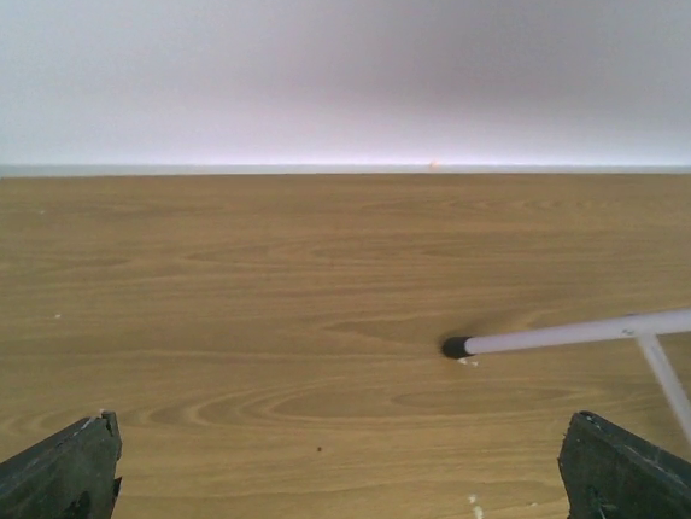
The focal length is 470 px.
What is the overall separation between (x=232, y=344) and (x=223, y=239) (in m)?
0.125

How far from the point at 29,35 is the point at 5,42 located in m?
0.025

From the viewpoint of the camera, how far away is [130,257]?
17.89 inches

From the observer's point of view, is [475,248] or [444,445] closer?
[444,445]

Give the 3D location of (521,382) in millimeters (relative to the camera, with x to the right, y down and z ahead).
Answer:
(152, 106, 409)

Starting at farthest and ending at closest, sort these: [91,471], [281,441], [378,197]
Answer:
[378,197] > [281,441] > [91,471]

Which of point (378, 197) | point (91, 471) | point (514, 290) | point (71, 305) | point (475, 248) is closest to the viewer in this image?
point (91, 471)

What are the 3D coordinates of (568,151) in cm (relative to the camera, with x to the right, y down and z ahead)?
(29.0, -14.0, 62.4)

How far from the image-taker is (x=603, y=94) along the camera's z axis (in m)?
0.568

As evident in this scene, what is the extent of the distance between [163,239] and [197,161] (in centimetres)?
13.2

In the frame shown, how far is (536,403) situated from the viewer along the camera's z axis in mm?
396

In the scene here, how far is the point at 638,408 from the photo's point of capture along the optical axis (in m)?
0.403

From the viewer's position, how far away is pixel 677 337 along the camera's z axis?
0.459 m

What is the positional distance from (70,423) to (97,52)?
0.345 m

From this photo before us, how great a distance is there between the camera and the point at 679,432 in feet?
1.288

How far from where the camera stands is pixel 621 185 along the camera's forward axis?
0.613m

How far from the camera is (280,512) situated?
32.1cm

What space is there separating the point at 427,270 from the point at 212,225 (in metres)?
0.228

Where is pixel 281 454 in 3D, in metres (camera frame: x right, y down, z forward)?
(-0.048, 0.145, 0.347)

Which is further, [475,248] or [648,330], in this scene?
[475,248]

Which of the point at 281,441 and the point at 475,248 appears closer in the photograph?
the point at 281,441

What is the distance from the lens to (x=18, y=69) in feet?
1.508

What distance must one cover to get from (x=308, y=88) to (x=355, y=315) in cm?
25.3
